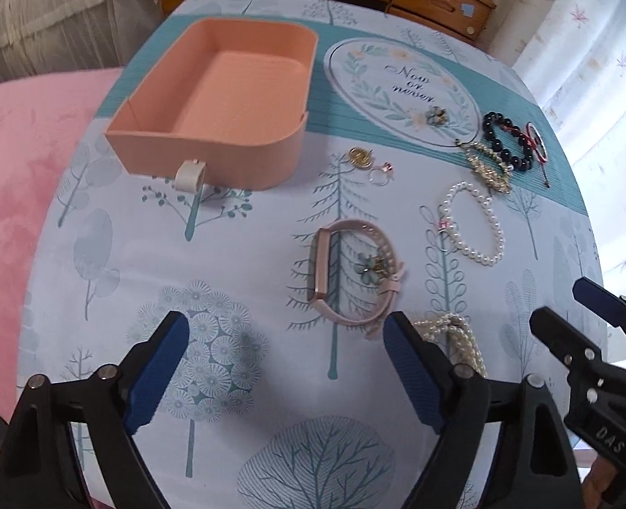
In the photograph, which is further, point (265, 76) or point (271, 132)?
point (265, 76)

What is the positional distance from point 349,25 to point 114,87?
0.324m

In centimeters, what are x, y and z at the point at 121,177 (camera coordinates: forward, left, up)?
(17.7, 15.0, 5.9)

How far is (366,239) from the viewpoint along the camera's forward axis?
0.195 m

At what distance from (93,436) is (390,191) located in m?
0.227

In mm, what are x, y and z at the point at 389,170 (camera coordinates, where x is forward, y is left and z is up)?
(219, -64, 68)

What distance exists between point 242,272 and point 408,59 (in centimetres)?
34.5

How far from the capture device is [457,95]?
0.940ft

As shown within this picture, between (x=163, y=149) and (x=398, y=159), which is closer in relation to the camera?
(x=163, y=149)

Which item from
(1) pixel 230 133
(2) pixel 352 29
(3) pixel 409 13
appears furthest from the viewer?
(3) pixel 409 13

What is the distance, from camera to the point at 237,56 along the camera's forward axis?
0.236m

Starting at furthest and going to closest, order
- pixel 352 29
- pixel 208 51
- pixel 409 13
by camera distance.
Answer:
1. pixel 409 13
2. pixel 352 29
3. pixel 208 51

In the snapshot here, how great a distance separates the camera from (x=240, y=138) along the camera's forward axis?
0.203m

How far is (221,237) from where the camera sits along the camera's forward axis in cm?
17.8

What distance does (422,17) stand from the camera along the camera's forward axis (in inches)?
25.45

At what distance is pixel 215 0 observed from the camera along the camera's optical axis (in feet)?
0.939

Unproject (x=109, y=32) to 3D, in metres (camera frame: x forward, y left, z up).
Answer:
(0.600, 0.776, 0.858)

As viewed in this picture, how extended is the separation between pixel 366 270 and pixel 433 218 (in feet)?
0.264

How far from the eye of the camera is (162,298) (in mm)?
159

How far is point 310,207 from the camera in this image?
0.196m

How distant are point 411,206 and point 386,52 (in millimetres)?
237

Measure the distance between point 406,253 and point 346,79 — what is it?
0.626ft

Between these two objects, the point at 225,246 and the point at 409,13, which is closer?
the point at 225,246
